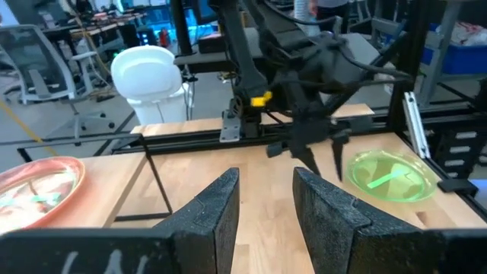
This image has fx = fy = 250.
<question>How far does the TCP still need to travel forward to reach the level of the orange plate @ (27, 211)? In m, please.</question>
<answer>Approx. 0.15 m.</answer>
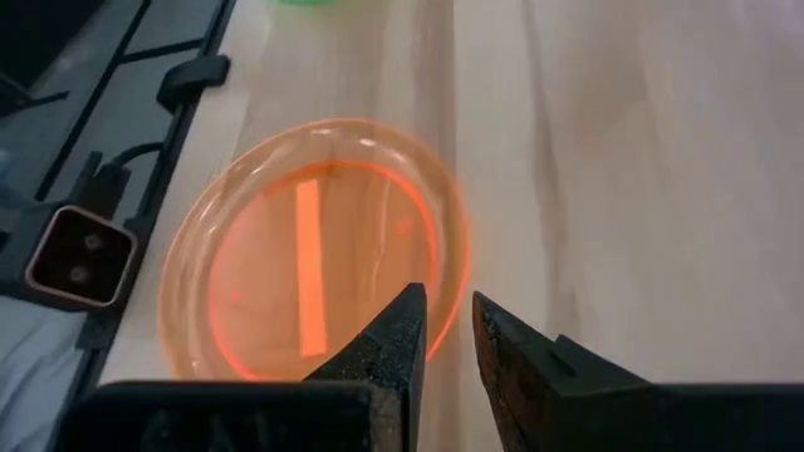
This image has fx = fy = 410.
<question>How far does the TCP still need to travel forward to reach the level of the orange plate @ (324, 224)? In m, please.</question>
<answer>Approx. 0.10 m.</answer>
